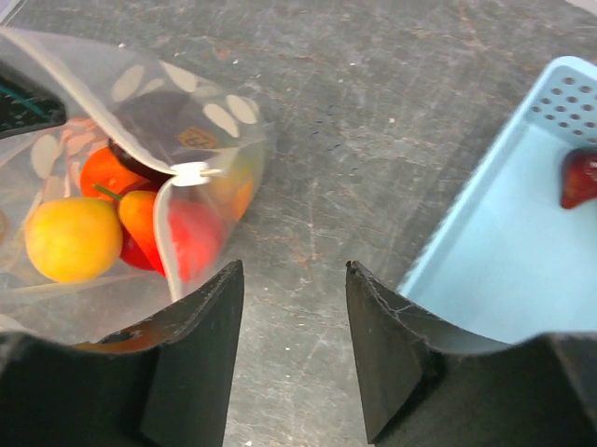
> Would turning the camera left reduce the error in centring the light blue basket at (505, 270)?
no
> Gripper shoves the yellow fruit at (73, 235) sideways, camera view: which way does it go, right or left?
left
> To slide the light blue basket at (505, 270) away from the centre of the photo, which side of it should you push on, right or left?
left
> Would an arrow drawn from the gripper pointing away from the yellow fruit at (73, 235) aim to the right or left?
right
